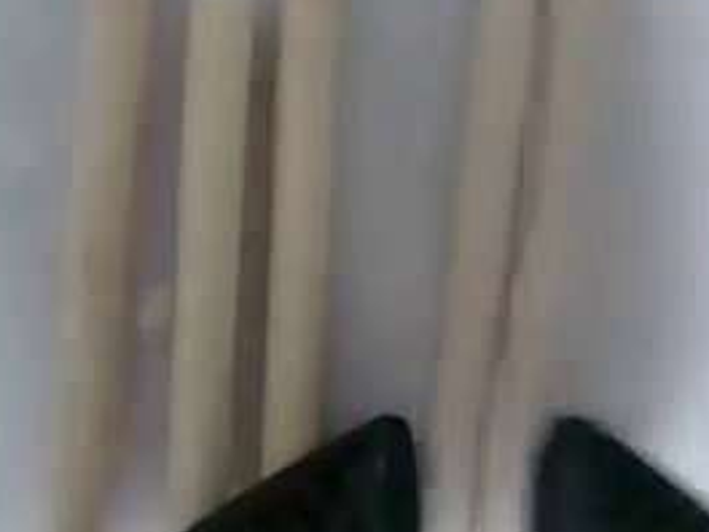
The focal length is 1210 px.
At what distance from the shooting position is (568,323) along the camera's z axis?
0.141m

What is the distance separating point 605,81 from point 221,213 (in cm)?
4.6

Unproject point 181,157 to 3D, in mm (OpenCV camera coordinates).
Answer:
(-19, -12, 137)

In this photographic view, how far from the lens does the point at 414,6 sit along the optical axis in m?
0.136

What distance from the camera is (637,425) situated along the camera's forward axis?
0.474 ft

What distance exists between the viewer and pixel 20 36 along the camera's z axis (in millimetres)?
133

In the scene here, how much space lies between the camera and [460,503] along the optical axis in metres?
0.144

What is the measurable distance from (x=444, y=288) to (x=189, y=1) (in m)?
0.043

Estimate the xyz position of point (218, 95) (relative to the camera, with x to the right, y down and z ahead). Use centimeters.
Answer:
(-1.5, -1.8, 13.3)

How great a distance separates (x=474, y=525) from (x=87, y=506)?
0.147 ft

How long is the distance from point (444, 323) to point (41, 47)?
0.054 meters

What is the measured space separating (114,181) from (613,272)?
5.8 centimetres

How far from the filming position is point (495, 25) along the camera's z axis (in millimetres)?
136

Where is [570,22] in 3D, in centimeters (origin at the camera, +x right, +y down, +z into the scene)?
(2.5, -2.8, 13.7)

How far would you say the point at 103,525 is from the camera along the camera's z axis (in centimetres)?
14.2

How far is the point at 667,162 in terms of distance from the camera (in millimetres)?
140

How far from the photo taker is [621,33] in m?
0.137

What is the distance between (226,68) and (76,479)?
49 millimetres
